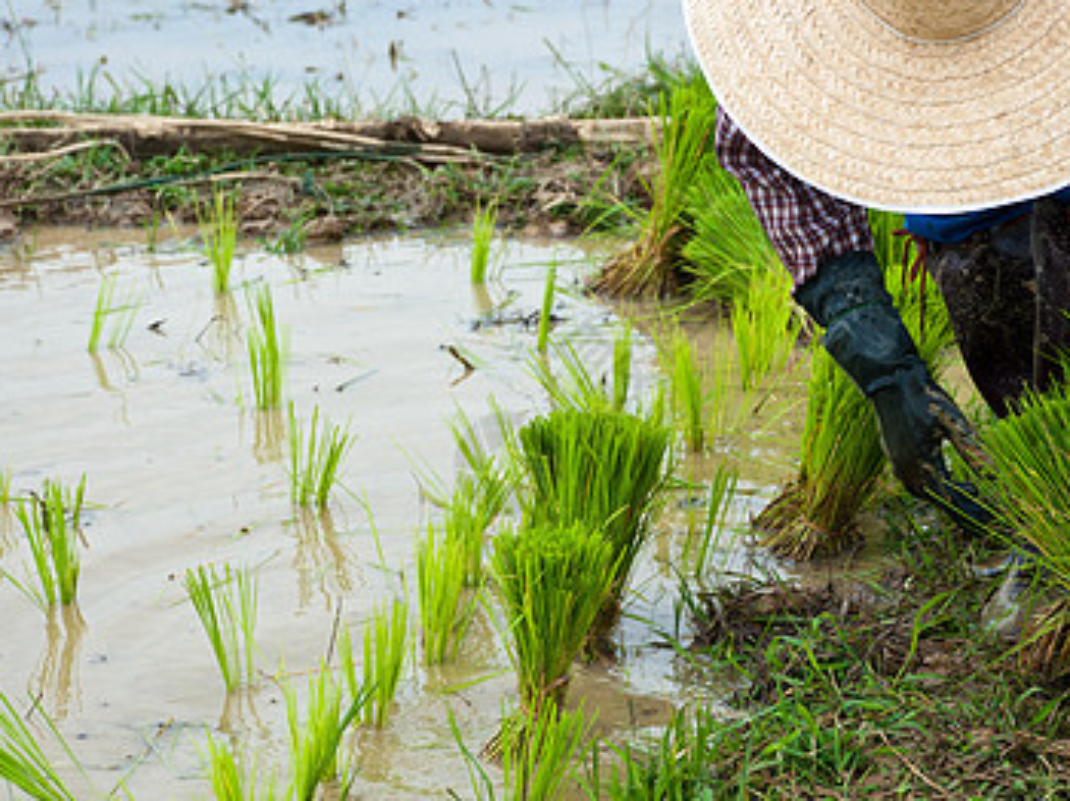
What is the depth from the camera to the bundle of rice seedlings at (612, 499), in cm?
537.1
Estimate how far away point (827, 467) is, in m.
6.035
